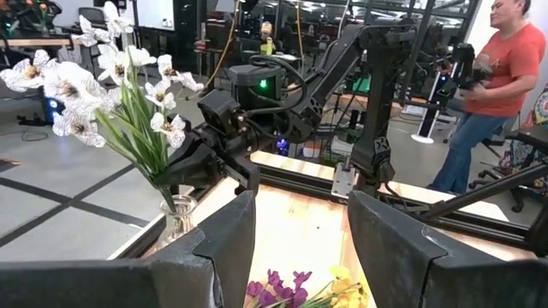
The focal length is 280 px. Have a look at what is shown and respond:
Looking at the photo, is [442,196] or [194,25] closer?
[442,196]

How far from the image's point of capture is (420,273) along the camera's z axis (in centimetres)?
6.1

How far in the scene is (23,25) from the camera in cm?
266.1

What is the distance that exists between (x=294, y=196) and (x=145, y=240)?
33.4 centimetres

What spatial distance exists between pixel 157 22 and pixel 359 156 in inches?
183.83

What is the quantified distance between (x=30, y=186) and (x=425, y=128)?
4049mm

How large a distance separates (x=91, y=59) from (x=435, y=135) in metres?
4.488

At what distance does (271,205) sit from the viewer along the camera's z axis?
2.046 ft

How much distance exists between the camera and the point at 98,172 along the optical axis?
83.37 inches

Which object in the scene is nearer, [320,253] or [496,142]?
[320,253]

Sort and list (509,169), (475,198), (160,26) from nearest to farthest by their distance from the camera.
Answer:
(475,198) < (509,169) < (160,26)

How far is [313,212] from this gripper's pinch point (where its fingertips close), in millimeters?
524

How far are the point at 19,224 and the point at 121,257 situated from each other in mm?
1648

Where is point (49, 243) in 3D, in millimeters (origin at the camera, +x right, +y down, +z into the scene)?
(-1194, 453, 1439)

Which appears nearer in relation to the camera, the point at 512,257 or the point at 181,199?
the point at 181,199

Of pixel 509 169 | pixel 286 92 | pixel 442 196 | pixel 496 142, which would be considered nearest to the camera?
pixel 286 92

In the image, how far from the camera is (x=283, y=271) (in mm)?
459

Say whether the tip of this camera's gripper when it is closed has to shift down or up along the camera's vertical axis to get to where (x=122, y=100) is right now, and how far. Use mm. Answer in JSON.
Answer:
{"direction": "up", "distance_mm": 77}

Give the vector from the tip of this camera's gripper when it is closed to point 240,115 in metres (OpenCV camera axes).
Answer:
(-0.058, -0.073, 0.257)

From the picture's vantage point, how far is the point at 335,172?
764 millimetres

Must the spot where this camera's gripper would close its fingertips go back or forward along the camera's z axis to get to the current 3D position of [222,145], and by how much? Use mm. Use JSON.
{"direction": "forward", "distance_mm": 268}

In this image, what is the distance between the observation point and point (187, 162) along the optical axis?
0.354 m

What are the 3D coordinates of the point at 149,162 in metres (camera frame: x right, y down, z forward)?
(-0.151, 0.007, 0.328)

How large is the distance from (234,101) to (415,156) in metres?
3.197

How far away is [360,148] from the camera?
626mm

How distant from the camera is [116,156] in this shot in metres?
2.373

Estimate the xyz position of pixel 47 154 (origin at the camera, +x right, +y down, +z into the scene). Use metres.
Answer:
(-1.897, -0.022, 2.270)
